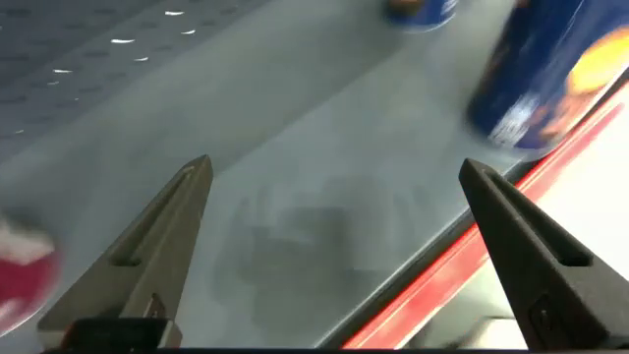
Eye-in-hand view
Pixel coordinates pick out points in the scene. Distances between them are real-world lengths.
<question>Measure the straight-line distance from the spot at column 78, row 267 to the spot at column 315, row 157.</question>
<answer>19.3 cm</answer>
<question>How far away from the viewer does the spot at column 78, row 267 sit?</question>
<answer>23.4 cm</answer>
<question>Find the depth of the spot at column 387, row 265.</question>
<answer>20.2 cm</answer>
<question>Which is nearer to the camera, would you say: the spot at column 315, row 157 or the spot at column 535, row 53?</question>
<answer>The spot at column 535, row 53</answer>
